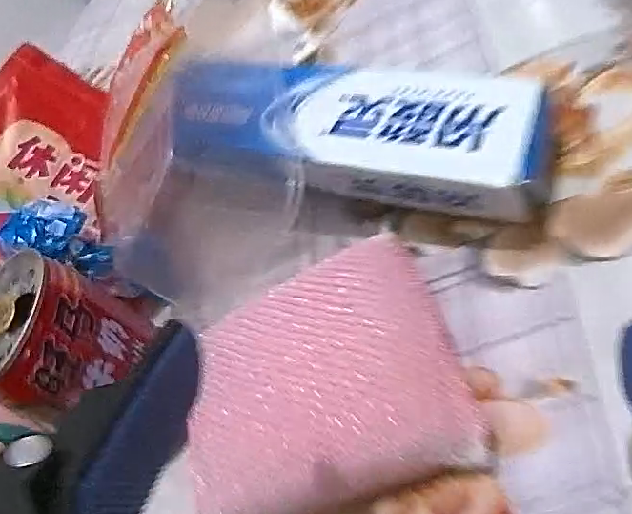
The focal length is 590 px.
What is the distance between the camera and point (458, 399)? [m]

0.169 m

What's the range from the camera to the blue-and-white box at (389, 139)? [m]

0.207 m

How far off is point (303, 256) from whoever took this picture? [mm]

265 mm

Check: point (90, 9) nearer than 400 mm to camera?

No

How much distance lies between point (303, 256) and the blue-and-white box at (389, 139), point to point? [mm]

78 mm

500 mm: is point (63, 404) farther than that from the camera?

No

